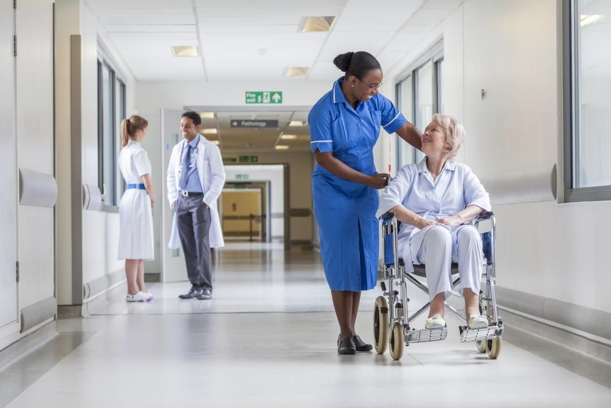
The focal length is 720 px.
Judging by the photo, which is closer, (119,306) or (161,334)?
(161,334)

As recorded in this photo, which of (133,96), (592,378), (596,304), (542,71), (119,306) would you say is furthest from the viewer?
(133,96)

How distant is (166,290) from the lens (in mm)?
7523

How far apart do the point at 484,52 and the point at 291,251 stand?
12352 millimetres

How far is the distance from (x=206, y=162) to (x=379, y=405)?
4.29 metres

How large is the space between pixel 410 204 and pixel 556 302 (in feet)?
3.66

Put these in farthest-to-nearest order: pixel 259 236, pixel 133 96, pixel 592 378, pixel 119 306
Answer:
pixel 259 236 → pixel 133 96 → pixel 119 306 → pixel 592 378

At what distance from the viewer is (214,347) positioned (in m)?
3.86

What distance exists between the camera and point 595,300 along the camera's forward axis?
3549 mm

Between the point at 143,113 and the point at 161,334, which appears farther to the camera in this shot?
the point at 143,113

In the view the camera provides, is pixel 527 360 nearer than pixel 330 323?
Yes

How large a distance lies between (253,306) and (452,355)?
104 inches

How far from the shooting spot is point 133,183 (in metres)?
6.30

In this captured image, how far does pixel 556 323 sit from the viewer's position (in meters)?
3.96

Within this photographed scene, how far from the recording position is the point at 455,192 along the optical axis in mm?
3504

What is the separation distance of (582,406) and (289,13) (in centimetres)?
469

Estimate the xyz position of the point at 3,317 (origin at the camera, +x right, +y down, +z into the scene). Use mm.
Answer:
(-1461, 545, 3471)

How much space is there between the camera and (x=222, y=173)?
6527mm

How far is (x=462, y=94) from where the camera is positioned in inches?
236

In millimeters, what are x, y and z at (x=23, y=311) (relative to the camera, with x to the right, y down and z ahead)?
(-1503, 571, 3828)

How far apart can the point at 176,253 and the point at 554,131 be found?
5397 millimetres

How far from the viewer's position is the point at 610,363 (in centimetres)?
333

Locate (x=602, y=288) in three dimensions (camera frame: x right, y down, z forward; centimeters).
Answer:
(144, 41, 347)
